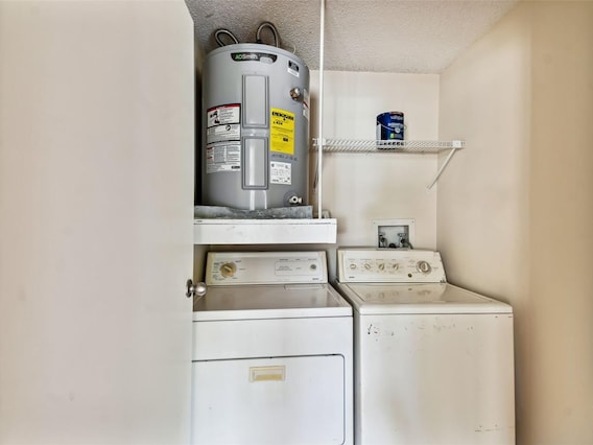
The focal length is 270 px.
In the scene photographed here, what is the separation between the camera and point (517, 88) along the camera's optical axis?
42.2 inches

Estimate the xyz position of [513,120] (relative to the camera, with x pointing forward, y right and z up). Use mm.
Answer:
(1094, 882, 414)

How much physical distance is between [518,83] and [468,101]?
35 cm

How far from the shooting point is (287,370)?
0.97 meters

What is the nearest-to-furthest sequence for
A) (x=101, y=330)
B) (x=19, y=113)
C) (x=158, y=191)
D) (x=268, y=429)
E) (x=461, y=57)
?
(x=19, y=113)
(x=101, y=330)
(x=158, y=191)
(x=268, y=429)
(x=461, y=57)

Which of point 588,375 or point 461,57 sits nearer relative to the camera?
point 588,375

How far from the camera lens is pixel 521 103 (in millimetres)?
1054

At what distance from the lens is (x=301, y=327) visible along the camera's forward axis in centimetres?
99

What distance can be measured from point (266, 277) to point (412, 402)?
84 cm

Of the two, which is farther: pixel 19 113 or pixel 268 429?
pixel 268 429

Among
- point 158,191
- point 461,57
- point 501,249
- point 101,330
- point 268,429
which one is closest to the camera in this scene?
point 101,330

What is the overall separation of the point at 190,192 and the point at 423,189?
144cm

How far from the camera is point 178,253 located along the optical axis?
0.84m

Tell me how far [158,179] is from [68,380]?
46 cm

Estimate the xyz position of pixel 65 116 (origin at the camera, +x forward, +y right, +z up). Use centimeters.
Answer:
(41, -34, 16)

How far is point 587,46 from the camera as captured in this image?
32.1 inches

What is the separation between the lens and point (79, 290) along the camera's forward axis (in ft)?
1.44

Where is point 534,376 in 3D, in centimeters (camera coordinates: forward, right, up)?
(99, 88, -57)

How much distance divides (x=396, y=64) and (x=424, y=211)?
36.1 inches

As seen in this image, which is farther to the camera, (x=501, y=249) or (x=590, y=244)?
(x=501, y=249)

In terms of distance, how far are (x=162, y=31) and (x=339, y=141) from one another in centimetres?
91

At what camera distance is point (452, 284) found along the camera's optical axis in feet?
4.82

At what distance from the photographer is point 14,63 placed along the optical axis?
0.34 m
